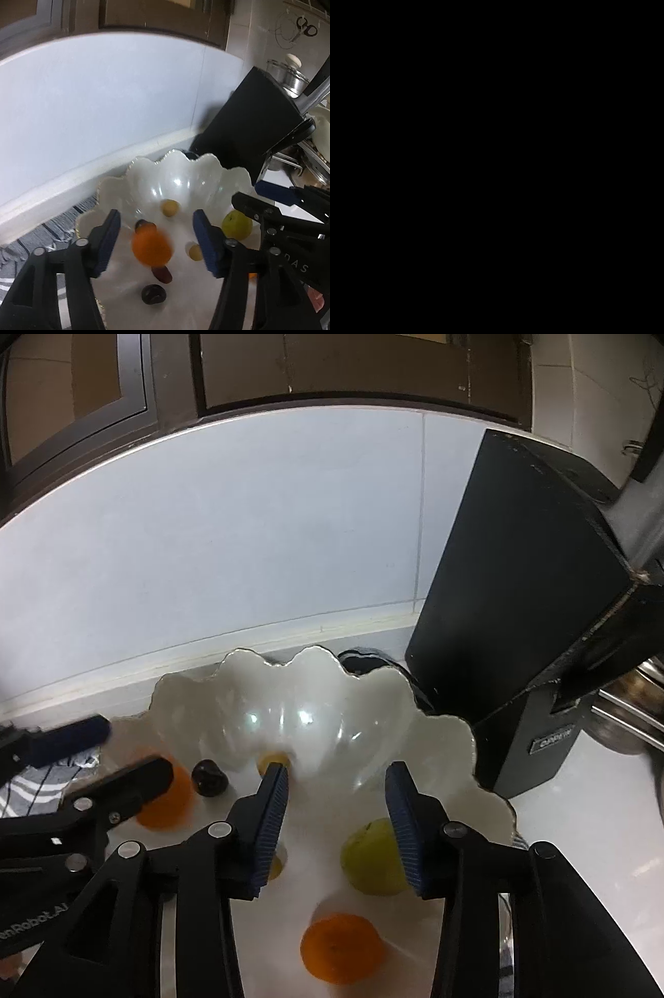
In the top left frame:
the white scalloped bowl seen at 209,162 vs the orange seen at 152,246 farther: the white scalloped bowl
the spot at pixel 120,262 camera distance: 158 mm
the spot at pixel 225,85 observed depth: 339 mm
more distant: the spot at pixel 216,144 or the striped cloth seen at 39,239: the spot at pixel 216,144
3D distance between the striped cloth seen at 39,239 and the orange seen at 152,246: 187 mm
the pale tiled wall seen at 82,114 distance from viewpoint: 174 mm
